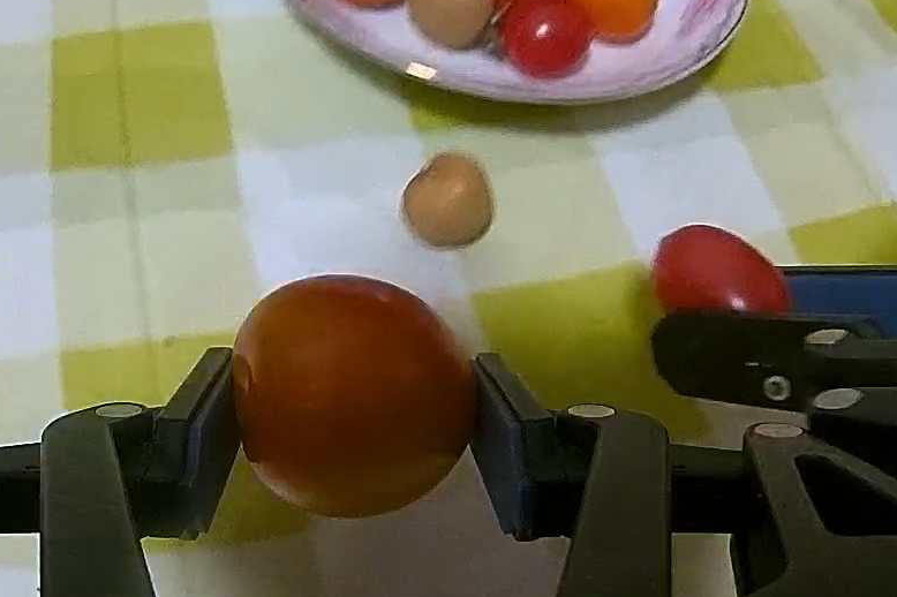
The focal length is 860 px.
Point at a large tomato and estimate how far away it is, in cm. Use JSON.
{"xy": [353, 397], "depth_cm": 12.3}
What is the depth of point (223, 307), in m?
0.224
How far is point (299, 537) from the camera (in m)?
0.191
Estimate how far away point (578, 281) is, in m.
0.241
